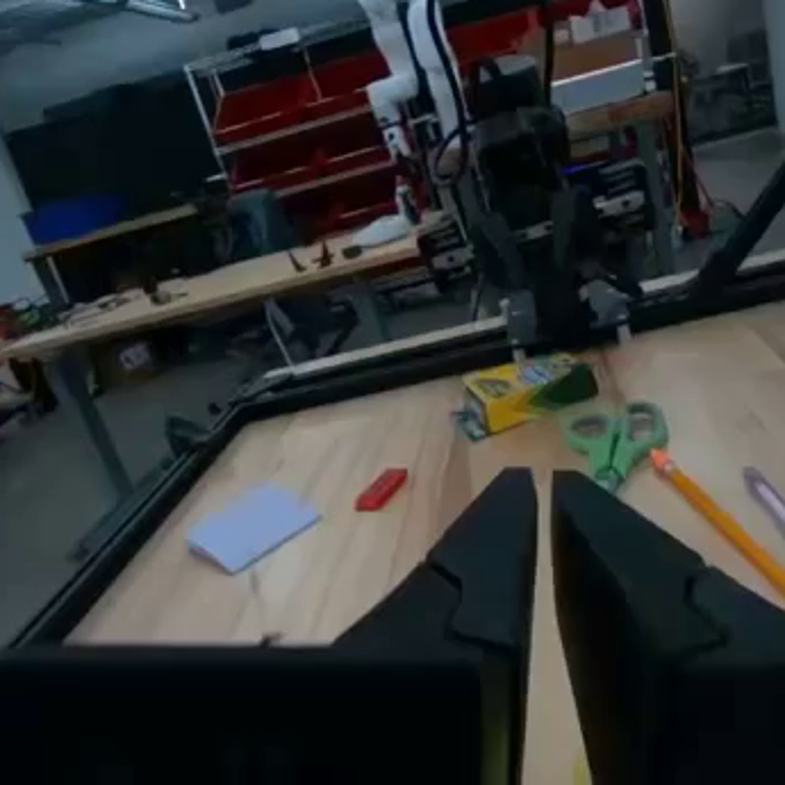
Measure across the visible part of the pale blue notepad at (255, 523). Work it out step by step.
Real size ≈ 8.3 cm
Edges: (205, 556), (297, 497)
Size in pixels = √((297 − 205)² + (556 − 497)²) = 109 px
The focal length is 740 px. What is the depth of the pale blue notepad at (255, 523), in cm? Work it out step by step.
Depth = focal length × real size ÷ size in pixels = 740 × 8.3 ÷ 109 = 56.3 cm
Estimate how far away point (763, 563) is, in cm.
37.1
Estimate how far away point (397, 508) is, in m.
0.538
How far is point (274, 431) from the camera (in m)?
0.770
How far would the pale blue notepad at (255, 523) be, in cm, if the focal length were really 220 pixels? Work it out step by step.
Depth = focal length × real size ÷ size in pixels = 220 × 8.3 ÷ 109 = 16.8 cm
